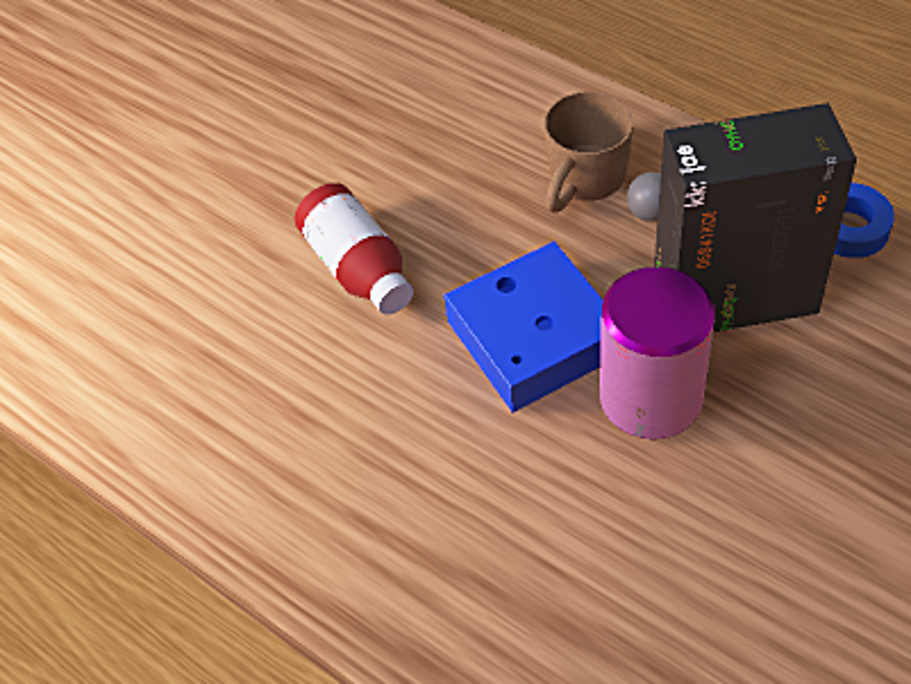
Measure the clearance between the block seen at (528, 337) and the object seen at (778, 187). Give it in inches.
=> 1.5 inches
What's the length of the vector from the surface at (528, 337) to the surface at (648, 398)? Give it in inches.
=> 4.3 inches
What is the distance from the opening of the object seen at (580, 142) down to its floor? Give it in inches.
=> 2.2 inches
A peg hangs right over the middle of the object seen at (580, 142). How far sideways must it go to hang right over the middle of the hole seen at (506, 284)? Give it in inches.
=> 6.2 inches
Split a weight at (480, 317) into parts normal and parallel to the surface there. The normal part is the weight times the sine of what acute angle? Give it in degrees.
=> 89°
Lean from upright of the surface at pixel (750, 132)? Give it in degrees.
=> 90°
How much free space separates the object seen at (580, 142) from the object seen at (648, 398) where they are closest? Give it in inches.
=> 5.3 inches
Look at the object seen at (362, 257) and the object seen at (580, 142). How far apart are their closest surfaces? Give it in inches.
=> 4.8 inches
